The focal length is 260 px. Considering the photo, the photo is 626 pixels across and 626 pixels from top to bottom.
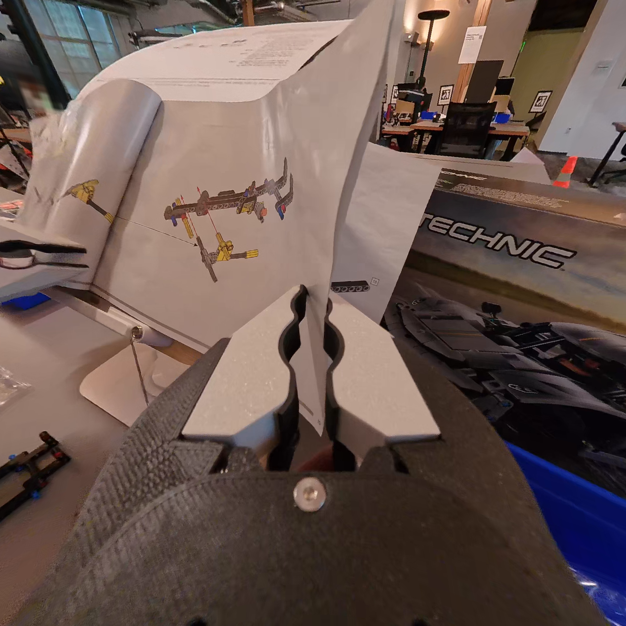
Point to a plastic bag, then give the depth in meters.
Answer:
(10,386), 0.371 meters

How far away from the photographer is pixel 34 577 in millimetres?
227

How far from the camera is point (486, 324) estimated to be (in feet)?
0.814

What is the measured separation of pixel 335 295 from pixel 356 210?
0.092 m

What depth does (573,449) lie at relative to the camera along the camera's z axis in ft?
0.805

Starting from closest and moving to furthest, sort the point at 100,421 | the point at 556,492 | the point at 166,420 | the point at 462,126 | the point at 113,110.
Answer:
the point at 166,420 → the point at 556,492 → the point at 113,110 → the point at 100,421 → the point at 462,126

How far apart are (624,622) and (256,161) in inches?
16.64

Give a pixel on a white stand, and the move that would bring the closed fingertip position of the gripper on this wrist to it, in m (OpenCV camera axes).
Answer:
(111,389), offset (-0.281, 0.122, 0.215)

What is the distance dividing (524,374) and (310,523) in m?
0.281

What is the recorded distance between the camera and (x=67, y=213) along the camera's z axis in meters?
0.220

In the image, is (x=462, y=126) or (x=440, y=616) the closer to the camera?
(x=440, y=616)

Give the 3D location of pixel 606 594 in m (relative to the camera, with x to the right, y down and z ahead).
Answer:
(0.218, 0.210, 0.196)

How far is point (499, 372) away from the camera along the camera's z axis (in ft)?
0.855

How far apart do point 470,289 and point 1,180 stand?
6015mm

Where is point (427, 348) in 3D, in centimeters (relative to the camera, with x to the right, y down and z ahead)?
(13.6, 4.2, 31.1)

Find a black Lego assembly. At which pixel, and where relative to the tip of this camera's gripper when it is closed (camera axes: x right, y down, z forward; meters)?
(30, 470), offset (-0.306, 0.186, 0.132)

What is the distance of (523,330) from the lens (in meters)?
0.228

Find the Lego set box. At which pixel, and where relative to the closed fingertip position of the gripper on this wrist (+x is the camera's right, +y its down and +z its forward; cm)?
[508, 305], offset (16.8, 0.8, 7.5)

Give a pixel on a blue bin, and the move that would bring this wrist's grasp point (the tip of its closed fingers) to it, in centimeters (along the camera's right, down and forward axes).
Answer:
(558,508), offset (19.7, 17.2, 5.9)

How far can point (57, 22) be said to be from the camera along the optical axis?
4883 mm

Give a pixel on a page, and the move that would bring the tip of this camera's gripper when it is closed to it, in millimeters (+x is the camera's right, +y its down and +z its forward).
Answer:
(313, 372), offset (0, 51, 6)

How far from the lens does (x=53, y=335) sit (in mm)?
451

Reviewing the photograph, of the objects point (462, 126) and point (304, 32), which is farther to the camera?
point (462, 126)
